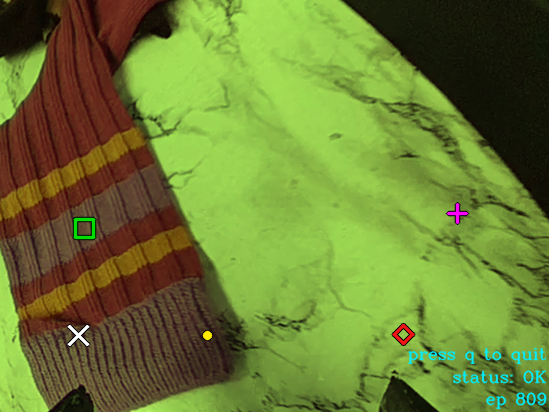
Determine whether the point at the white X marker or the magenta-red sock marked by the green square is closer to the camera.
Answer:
the point at the white X marker
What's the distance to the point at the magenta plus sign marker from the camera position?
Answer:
about 158 mm
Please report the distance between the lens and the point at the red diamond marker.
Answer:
about 144 mm
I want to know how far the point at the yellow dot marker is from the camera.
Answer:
about 139 mm
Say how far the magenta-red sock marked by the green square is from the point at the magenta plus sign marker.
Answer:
about 157 mm
